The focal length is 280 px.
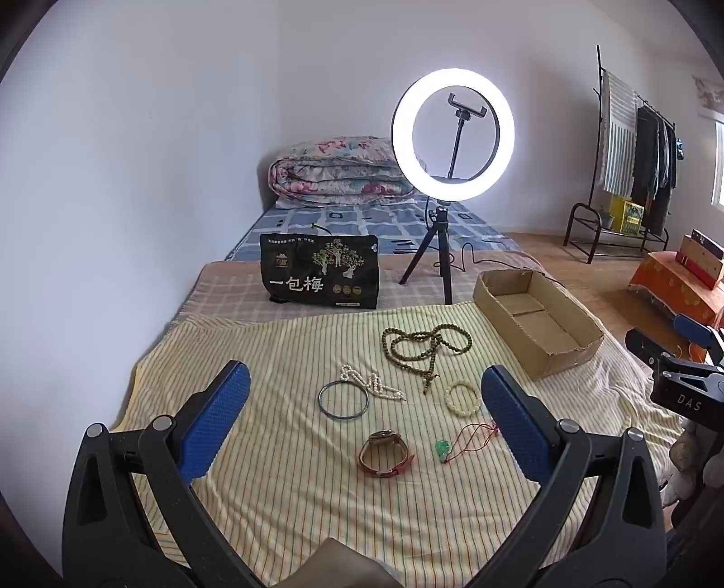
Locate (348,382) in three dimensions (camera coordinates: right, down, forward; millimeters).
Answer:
(-22, 143, 390)

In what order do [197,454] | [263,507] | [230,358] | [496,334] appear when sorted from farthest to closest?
[496,334]
[230,358]
[263,507]
[197,454]

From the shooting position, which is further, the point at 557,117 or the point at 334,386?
the point at 557,117

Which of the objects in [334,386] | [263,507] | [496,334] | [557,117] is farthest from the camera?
[557,117]

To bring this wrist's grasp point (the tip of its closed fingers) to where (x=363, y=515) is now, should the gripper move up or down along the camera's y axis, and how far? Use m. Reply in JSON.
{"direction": "down", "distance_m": 0.210}

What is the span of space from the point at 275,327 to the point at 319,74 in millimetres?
1643

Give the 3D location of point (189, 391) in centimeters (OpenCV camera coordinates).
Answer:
(-26.7, 16.4, 34.5)

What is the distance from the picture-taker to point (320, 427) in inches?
12.68

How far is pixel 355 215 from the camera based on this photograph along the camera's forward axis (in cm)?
115.0

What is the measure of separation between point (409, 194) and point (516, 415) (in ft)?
4.402

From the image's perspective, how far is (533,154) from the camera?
1.646 metres

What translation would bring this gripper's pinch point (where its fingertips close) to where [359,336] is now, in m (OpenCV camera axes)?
(-0.007, 0.055, 0.350)

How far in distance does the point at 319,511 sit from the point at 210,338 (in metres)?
0.360

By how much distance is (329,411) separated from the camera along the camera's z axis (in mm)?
345

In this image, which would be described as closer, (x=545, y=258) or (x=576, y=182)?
(x=545, y=258)

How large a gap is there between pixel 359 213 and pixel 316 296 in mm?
715

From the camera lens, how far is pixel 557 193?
5.872ft

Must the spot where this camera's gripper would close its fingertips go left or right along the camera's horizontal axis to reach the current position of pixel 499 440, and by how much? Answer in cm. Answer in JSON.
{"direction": "right", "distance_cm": 18.0}

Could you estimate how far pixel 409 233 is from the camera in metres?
0.987

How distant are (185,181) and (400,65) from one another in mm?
1542

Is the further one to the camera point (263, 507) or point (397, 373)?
point (397, 373)

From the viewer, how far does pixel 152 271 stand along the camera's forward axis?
17.27 inches

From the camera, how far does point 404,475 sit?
26.6cm

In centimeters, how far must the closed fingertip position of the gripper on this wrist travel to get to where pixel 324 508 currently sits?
23.5

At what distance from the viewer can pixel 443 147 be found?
64.98 inches

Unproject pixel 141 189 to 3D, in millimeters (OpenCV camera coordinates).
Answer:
(-421, -181, 381)

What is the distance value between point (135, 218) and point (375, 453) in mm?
549
